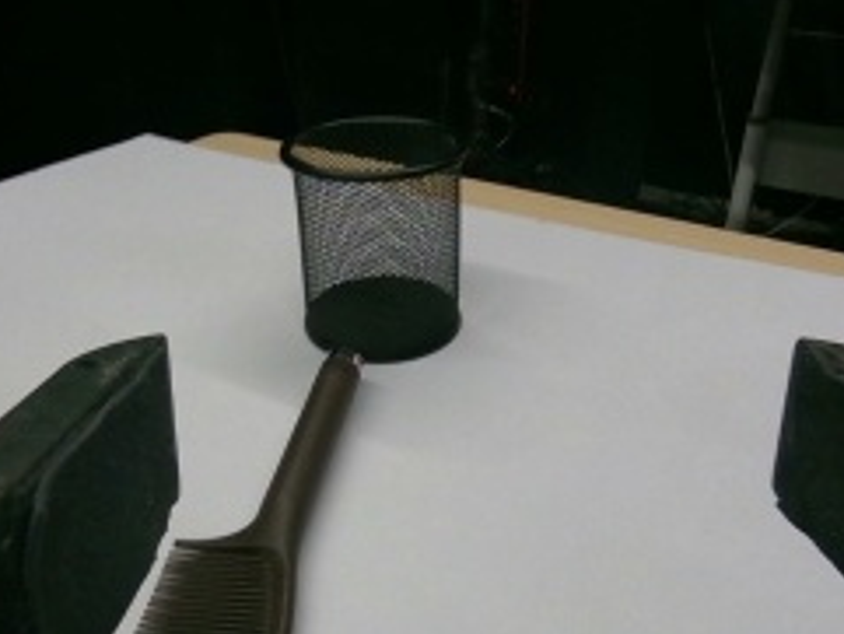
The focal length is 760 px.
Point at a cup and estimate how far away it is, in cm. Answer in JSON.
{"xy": [376, 302], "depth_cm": 36.1}
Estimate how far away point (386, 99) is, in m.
1.816
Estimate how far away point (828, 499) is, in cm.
8.1
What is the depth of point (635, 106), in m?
1.681
